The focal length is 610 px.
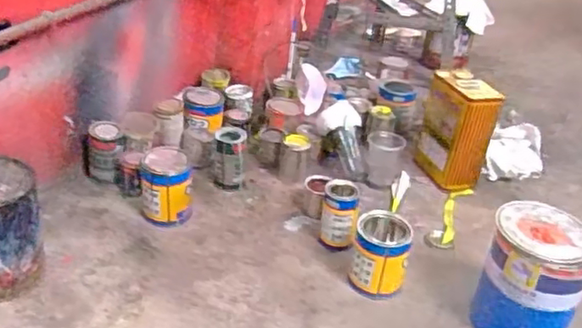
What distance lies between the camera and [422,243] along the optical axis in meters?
1.266

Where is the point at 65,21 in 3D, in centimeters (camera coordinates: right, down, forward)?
(-42.9, -27.0, 115.0)

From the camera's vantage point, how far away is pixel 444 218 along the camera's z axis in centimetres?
135.2

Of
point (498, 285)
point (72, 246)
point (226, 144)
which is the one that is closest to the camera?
point (498, 285)

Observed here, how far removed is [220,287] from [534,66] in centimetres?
151.0

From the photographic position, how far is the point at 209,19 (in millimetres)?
1486

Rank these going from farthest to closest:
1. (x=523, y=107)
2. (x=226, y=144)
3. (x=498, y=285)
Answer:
(x=523, y=107) > (x=226, y=144) > (x=498, y=285)

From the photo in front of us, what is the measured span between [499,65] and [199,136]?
1.174 m

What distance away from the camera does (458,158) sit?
4.654 feet

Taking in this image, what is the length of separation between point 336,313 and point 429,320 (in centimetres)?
16.7

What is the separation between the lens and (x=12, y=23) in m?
1.057

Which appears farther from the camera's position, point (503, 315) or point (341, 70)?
point (341, 70)

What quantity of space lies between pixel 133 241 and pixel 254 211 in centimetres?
27.7

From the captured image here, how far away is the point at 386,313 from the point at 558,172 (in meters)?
0.697

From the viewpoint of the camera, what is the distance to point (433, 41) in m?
1.962

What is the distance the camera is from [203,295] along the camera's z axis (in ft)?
3.582

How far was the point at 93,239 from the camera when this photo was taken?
118.4 cm

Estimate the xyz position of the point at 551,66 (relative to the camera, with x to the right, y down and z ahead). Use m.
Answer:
(0.906, -0.338, 2.154)

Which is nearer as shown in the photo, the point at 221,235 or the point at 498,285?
the point at 498,285

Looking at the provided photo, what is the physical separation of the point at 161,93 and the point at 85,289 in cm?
53.7

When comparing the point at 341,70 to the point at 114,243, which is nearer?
the point at 114,243

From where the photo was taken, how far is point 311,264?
46.84 inches

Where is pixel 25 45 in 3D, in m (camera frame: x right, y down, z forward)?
(-0.481, -0.214, 1.090)
